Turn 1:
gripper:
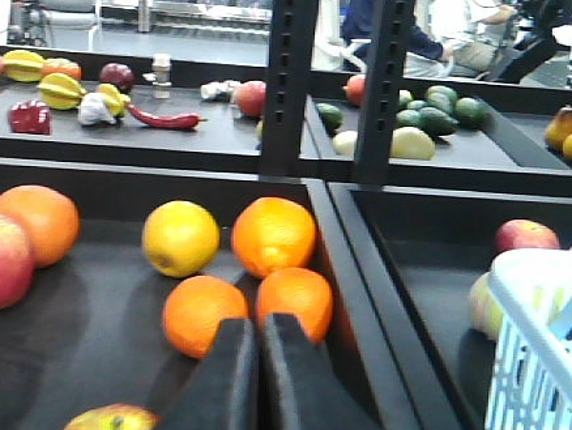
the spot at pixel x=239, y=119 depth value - 1.37 m.
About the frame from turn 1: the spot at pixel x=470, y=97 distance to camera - 1.64 m.
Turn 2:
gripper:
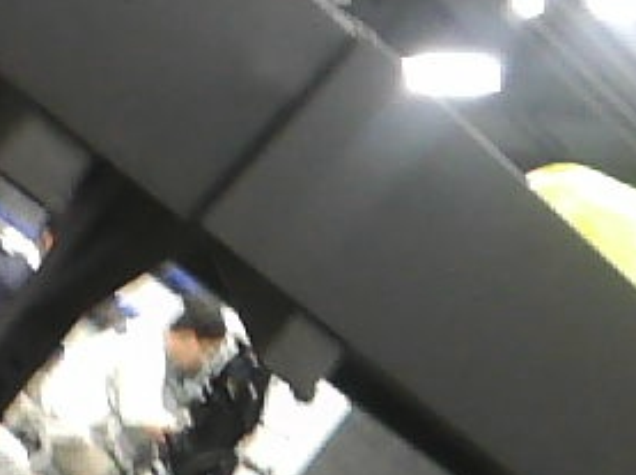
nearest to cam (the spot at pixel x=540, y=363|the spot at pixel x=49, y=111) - The spot at pixel x=49, y=111.
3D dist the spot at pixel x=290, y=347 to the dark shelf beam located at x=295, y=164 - 0.08 m.
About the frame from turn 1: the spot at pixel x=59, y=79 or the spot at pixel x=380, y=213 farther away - The spot at pixel x=59, y=79.
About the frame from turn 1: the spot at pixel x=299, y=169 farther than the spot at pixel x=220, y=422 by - 0.86 m.
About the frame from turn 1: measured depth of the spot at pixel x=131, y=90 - 1.50 m.
